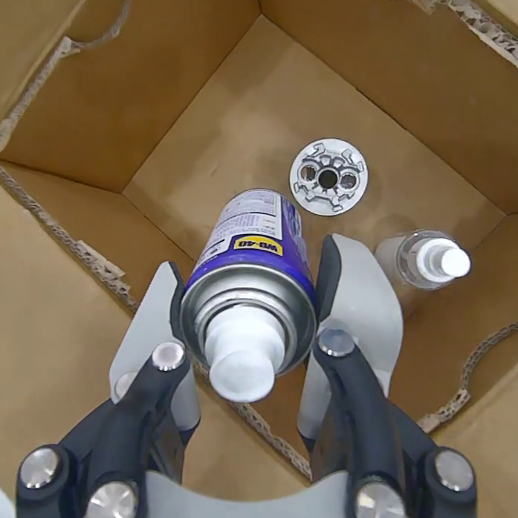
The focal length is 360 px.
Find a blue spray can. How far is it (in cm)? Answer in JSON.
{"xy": [259, 261], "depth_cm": 10.3}
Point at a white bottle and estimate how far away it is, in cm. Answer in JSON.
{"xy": [423, 258], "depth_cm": 20.2}
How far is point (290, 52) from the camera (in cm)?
32.6
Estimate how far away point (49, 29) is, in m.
0.198
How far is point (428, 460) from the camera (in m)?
0.070
